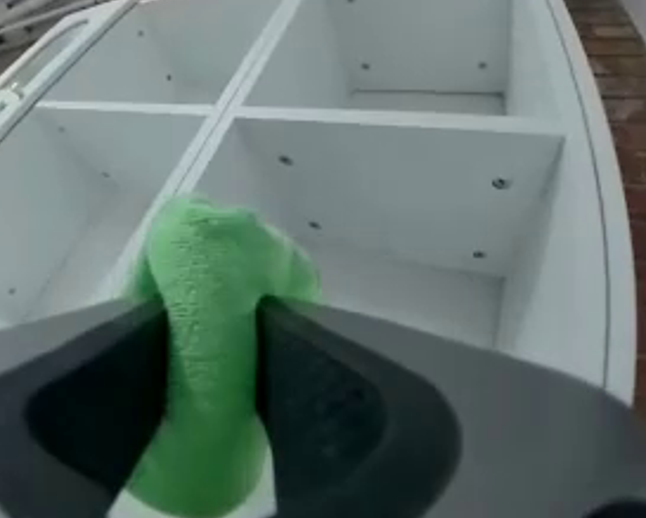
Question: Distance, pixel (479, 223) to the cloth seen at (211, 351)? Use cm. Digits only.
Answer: 29.6

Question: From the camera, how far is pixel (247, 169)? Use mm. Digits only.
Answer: 329

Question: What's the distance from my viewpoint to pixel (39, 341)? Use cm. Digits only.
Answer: 6.6

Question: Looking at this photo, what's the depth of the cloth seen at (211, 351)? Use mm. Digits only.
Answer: 107

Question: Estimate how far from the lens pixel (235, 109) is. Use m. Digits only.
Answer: 0.298

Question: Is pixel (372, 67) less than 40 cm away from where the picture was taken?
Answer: no

